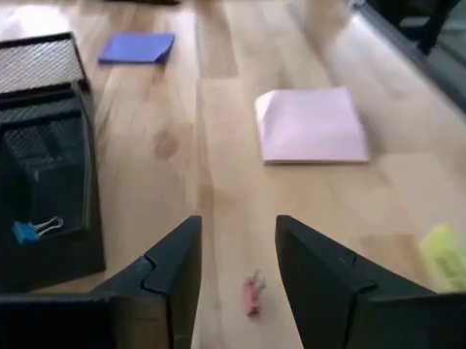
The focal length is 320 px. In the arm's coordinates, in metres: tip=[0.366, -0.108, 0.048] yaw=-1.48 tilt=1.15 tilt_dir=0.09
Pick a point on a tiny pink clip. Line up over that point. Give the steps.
Tiny pink clip: pixel (250, 293)
Going straight down, the gripper lands at: (238, 311)
Error right in the picture ≈ 0.007 m
Error up in the picture ≈ 0.009 m
Picture right, in the arm's axes = (cos(yaw), sin(yaw)) = (cos(-1.48), sin(-1.48)) = (0.091, -0.996)
Picture up, in the arm's axes = (-sin(yaw), cos(yaw)) = (0.996, 0.091)
Move = error right × picture right + error up × picture up = 0.007 × (0.091, -0.996) + 0.009 × (0.996, 0.091) = (0.010, -0.006) m
New position = tip + move = (0.366, -0.108) + (0.010, -0.006) = (0.376, -0.114) m
Distance to move = √(0.010² + (-0.006)²) = 0.012 m
Lined up already (within 0.02 m)? 0.012 < 0.02, so yes
